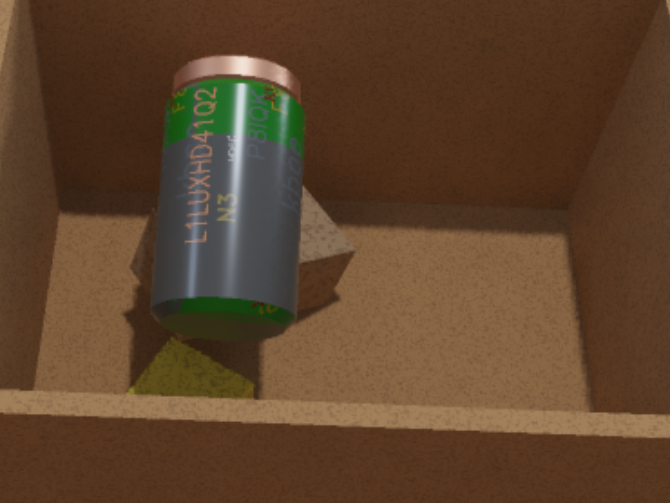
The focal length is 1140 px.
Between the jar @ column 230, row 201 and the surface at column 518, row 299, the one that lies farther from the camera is the surface at column 518, row 299.
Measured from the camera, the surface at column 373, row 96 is 76.1 centimeters away.
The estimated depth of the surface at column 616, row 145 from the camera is 76.3 centimeters.
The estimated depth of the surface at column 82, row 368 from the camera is 75.7 centimeters.
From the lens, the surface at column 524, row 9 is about 69.9 centimeters away.
